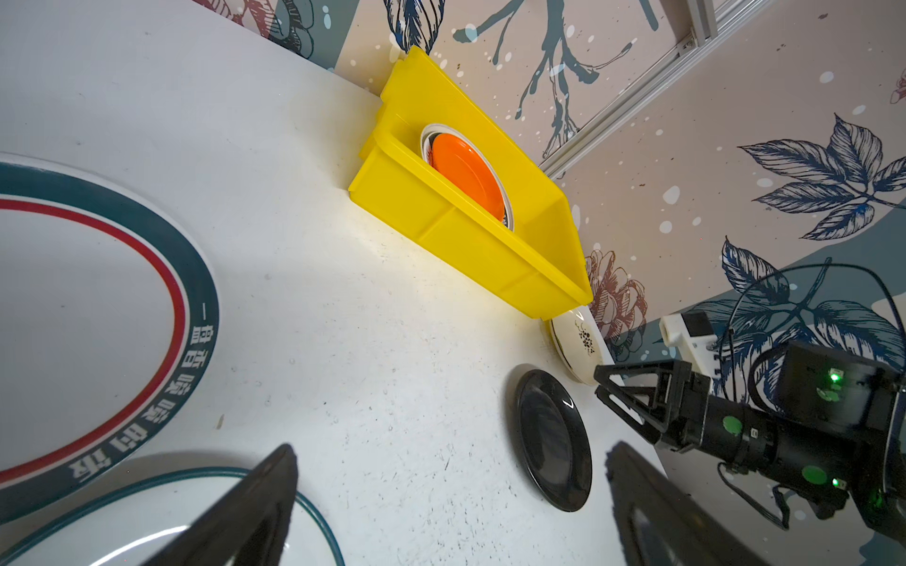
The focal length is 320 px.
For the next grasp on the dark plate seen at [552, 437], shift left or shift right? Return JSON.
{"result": "right"}

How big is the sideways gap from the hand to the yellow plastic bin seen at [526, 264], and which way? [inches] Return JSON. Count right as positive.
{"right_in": 4.1}

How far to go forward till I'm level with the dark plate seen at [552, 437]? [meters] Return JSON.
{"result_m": 0.219}

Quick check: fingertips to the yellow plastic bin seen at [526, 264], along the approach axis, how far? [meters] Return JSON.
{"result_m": 0.314}

